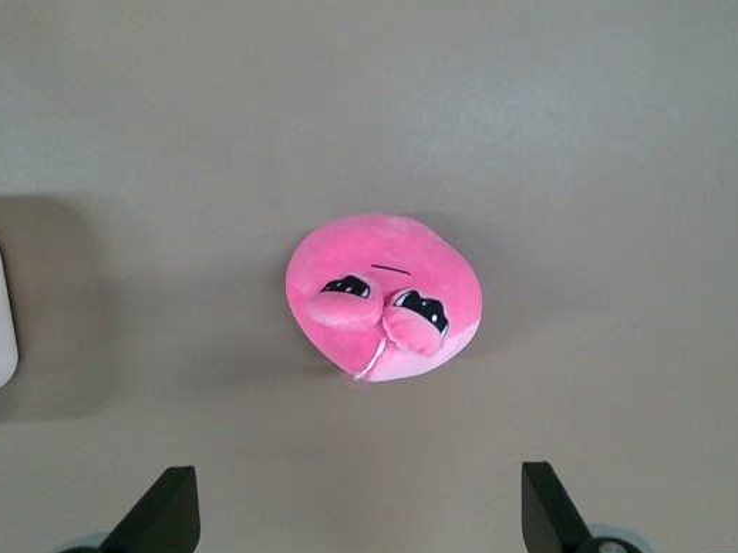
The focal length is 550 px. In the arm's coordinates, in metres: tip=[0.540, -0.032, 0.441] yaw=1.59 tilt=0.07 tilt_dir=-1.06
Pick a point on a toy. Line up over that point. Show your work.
Toy: at (383, 297)
Going straight down, the gripper lands at: (401, 297)
Offset right in the image ≈ -0.015 m
Offset up in the image ≈ -0.003 m
Image right, in the arm's axes = (cos(yaw), sin(yaw)) = (cos(1.59), sin(1.59)) = (-0.019, 1.000)
Image up, in the arm's axes = (-sin(yaw), cos(yaw)) = (-1.000, -0.019)
Move = offset right × image right + offset up × image up = -0.015 × (-0.019, 1.000) + (-0.003) × (-1.000, -0.019) = (0.003, -0.015) m
Target = tip + move = (0.540, -0.032) + (0.003, -0.015) = (0.543, -0.047) m
Length of the move = √(0.003² + (-0.015)²) = 0.015 m
Lined up before the move (within 0.02 m)? 0.015 < 0.02, so yes
